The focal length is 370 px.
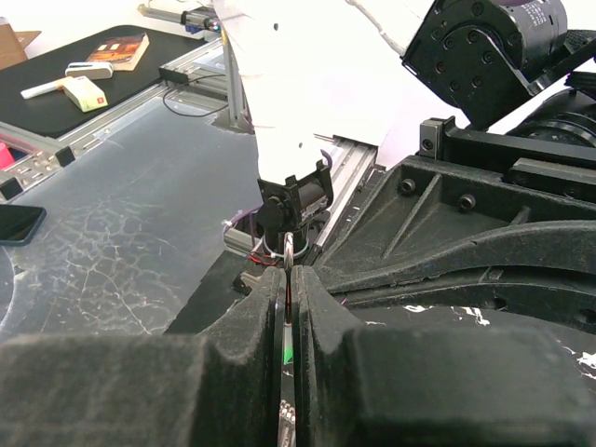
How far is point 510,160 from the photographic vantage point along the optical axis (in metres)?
0.155

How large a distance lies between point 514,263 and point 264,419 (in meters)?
0.113

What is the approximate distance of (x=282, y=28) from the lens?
13.83 inches

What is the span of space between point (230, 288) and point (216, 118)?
45.8 cm

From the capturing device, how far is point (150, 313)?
1.496ft

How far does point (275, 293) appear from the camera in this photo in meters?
0.117

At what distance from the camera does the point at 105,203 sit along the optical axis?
0.599 metres

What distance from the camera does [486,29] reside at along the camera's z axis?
0.596 ft

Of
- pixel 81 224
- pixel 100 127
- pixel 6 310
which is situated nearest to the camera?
pixel 6 310

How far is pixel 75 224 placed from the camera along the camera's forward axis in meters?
0.563

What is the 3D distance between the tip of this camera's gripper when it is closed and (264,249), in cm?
37.5

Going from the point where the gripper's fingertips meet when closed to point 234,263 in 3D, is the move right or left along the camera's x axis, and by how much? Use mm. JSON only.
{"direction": "left", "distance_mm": 83}

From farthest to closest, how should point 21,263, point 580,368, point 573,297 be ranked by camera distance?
point 21,263, point 573,297, point 580,368

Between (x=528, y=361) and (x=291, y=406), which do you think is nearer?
(x=528, y=361)

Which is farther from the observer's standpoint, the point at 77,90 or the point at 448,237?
the point at 77,90

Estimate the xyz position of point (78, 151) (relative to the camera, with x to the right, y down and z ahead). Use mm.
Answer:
(-423, -145, 697)

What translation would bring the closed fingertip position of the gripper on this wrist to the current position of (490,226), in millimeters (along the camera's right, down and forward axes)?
(88, -17, 3)

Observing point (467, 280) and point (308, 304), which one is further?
point (467, 280)

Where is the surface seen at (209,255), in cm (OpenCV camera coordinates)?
(-12.9, 4.1, 52.8)

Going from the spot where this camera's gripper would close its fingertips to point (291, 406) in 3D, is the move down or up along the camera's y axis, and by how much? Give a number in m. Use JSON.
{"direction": "down", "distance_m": 0.171}

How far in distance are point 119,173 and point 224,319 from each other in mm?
654

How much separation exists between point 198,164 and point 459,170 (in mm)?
592

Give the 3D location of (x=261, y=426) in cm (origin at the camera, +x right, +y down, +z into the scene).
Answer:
(-0.7, 3.7, 6.8)

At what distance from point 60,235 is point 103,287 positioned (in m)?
0.138

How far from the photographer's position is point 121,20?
1.193 metres

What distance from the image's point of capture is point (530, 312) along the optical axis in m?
0.150
